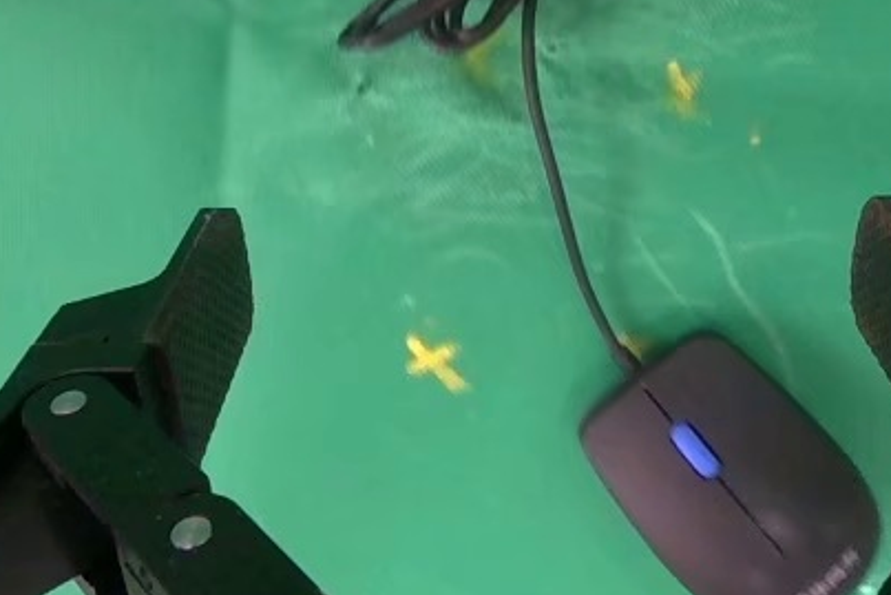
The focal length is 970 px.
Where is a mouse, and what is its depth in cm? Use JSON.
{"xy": [739, 489], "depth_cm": 28.2}
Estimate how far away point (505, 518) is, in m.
0.296
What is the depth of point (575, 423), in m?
0.288
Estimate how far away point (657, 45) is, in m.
0.250
